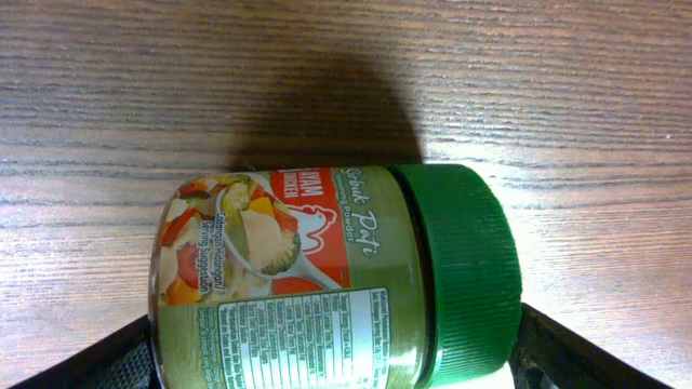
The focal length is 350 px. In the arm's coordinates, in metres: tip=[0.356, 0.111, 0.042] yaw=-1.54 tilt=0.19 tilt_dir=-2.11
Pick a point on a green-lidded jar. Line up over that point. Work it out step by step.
Green-lidded jar: pixel (335, 282)
Where the gripper would land: (323, 219)
Offset right in the picture: about -0.003 m
Offset up in the picture: about 0.024 m, ignoring height (the point only appears below the landing spot because of the viewpoint)
Picture right, in the arm's axes = (cos(yaw), sin(yaw)) = (cos(-1.54), sin(-1.54)) = (0.031, -1.000)
Picture up, in the arm's axes = (-sin(yaw), cos(yaw)) = (1.000, 0.031)
Move = offset right * picture right + offset up * picture up = -0.003 * (0.031, -1.000) + 0.024 * (1.000, 0.031) = (0.024, 0.004) m
New position = tip + move = (0.356, 0.111) + (0.024, 0.004) = (0.380, 0.115) m
Distance to move = sqrt(0.024^2 + 0.004^2) = 0.024 m
Lined up before the move (within 0.02 m)? 0.024 >= 0.02, so no
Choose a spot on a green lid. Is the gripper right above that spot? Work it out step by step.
Green lid: pixel (477, 276)
Where the gripper would land: (323, 219)
Offset right in the picture: about 0.030 m
Offset up in the picture: about 0.021 m, ignoring height (the point only appears below the landing spot because of the viewpoint)
Picture right, in the arm's axes = (cos(yaw), sin(yaw)) = (cos(-1.54), sin(-1.54)) = (0.031, -1.000)
Picture up, in the arm's axes = (-sin(yaw), cos(yaw)) = (1.000, 0.031)
Move = offset right * picture right + offset up * picture up = 0.030 * (0.031, -1.000) + 0.021 * (1.000, 0.031) = (0.022, -0.029) m
New position = tip + move = (0.356, 0.111) + (0.022, -0.029) = (0.378, 0.082) m
Distance to move = sqrt(0.022^2 + (-0.029)^2) = 0.036 m
Lined up (within 0.02 m)? 0.036 >= 0.02, so no
